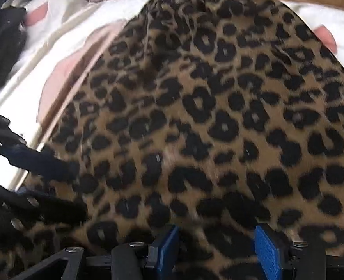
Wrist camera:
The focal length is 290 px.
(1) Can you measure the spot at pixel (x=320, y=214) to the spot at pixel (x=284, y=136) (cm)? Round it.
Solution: about 5 centimetres
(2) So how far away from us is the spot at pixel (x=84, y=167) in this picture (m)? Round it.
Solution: about 0.21 metres
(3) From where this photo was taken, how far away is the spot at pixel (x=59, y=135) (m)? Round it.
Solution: about 0.25 metres
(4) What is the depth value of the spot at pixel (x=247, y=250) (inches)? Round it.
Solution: about 5 inches
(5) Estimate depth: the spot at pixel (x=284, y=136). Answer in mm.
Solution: about 166 millimetres
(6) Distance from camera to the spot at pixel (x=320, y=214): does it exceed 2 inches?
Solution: yes
